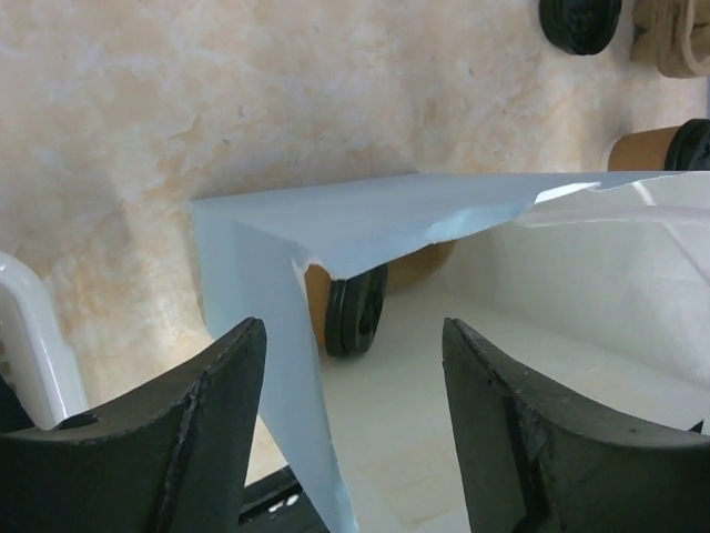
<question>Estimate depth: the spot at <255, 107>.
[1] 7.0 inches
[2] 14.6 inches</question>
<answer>[2] 14.6 inches</answer>
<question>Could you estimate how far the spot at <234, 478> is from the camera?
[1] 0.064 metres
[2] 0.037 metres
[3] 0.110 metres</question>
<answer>[3] 0.110 metres</answer>
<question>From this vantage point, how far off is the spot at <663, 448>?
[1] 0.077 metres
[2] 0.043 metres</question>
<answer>[2] 0.043 metres</answer>
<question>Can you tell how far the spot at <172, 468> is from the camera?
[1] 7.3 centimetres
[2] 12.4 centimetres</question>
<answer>[1] 7.3 centimetres</answer>
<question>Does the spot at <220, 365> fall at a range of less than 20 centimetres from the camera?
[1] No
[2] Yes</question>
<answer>[2] Yes</answer>
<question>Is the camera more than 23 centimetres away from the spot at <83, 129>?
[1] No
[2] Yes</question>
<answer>[2] Yes</answer>
